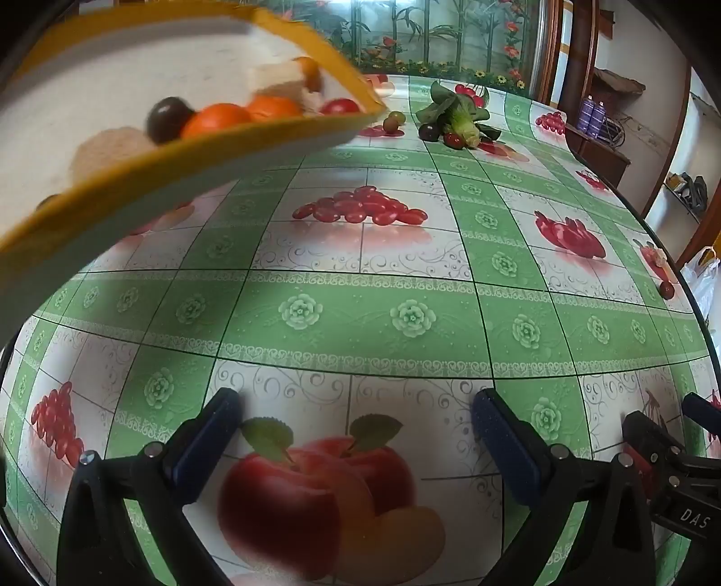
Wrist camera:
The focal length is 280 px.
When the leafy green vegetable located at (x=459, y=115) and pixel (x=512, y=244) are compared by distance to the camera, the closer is pixel (x=512, y=244).
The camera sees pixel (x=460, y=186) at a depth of 22 cm.
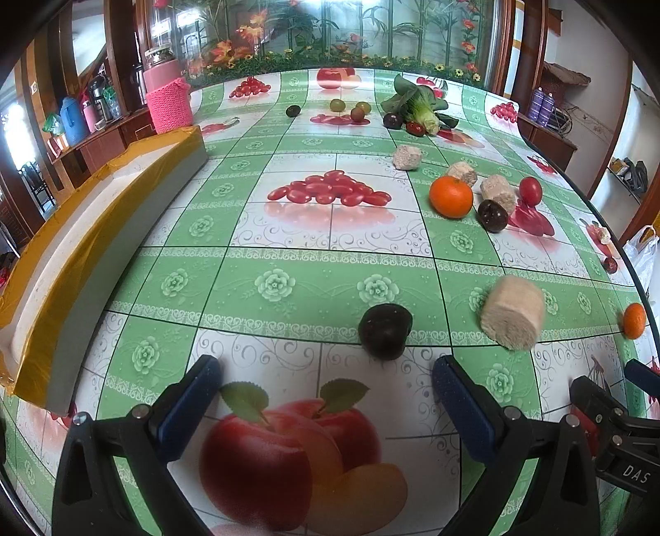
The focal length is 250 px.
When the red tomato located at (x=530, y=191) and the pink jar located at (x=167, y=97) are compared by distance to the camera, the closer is the red tomato.
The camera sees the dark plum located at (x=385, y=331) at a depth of 10 cm.
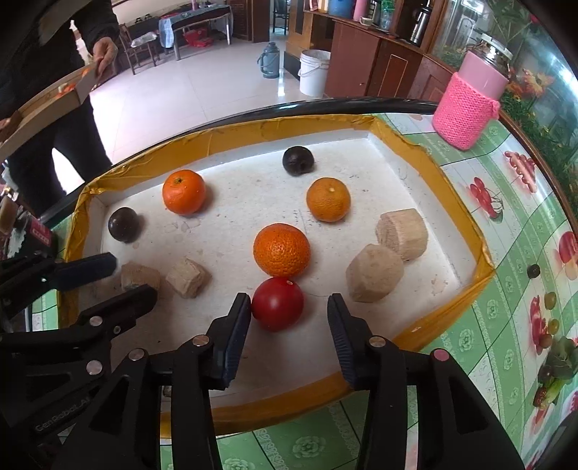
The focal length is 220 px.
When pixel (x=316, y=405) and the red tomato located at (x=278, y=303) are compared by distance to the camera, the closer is pixel (x=316, y=405).
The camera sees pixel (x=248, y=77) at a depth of 165 cm.
